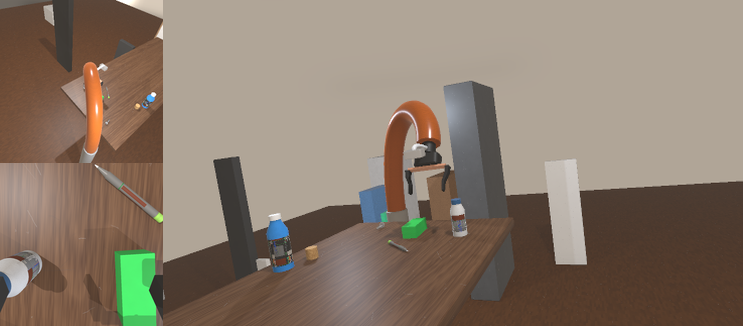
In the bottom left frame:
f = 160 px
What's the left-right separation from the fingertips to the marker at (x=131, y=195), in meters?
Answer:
Right 0.077 m.
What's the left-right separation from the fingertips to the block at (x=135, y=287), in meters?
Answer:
Right 0.078 m.
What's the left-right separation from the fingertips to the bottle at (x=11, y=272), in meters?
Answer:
Left 0.069 m.
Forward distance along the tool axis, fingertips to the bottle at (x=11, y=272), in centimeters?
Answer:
About 4.3 cm.
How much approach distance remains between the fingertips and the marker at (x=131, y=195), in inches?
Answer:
About 6.0 in.
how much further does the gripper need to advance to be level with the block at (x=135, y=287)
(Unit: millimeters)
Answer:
About 67 mm.
